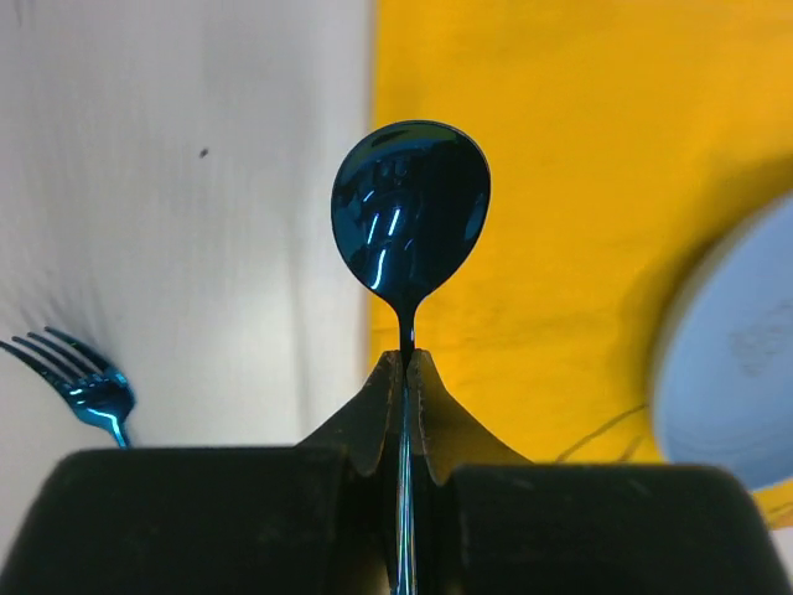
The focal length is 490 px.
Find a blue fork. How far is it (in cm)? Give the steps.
Location: (97, 393)
Opposite edges: (62, 397), (101, 355)
Apparent size = sqrt((101 - 62)^2 + (397 - 355)^2) = 57 px
Physical size ≈ 2.3 cm
Depth = focal length * physical size / apparent size = 490 * 2.3 / 57 = 19.8 cm
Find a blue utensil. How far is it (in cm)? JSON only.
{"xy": [411, 189], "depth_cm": 12.1}
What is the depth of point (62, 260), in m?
0.173
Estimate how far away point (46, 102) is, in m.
0.154
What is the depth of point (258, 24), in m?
0.161
